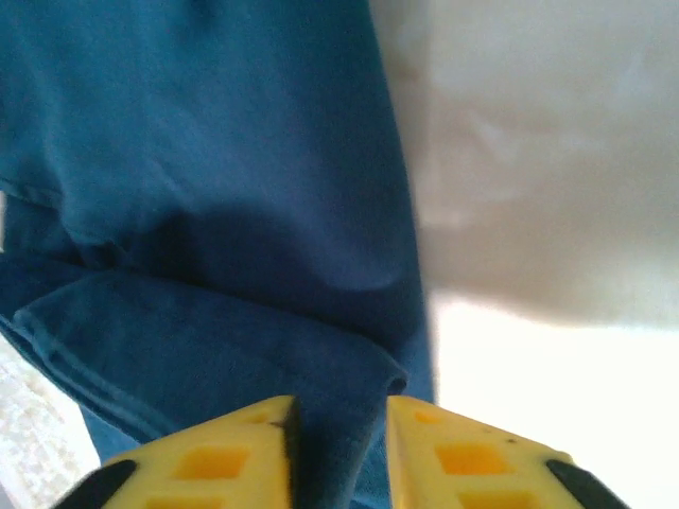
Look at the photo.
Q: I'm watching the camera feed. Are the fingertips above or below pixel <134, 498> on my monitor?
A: above
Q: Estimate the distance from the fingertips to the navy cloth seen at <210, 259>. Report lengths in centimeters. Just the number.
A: 7.2
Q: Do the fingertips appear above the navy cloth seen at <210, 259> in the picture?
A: no
